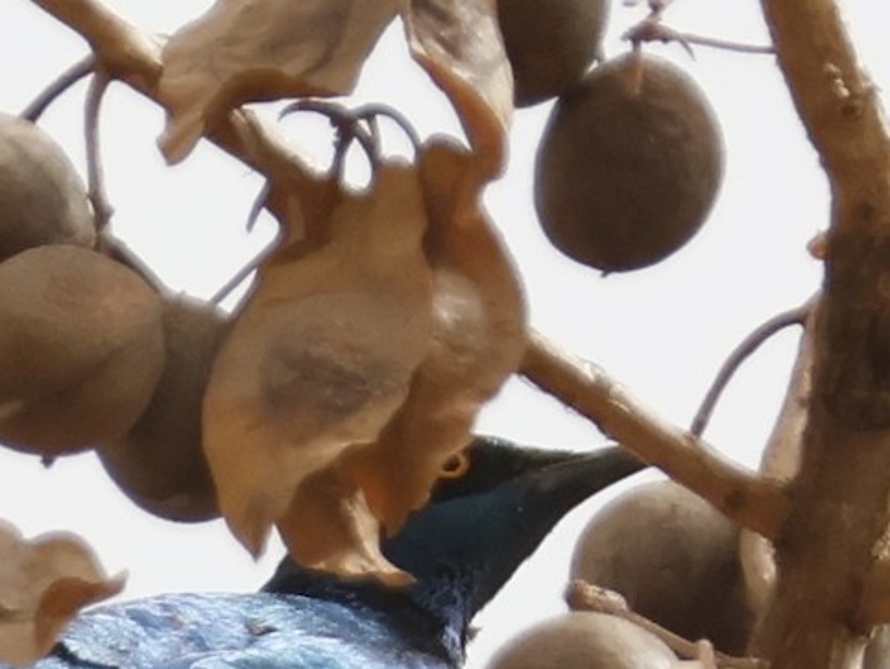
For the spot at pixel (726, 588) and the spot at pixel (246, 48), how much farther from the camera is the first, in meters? 0.157 m, approximately.
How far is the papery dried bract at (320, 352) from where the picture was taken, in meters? 0.856 m or so.
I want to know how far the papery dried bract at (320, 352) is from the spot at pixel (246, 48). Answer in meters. It's about 0.057 m.
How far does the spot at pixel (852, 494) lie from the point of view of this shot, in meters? It's about 0.963 m away.
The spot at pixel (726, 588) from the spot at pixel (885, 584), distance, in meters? Close to 0.054 m.
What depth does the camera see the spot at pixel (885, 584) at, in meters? It's roughly 0.962 m from the lens.
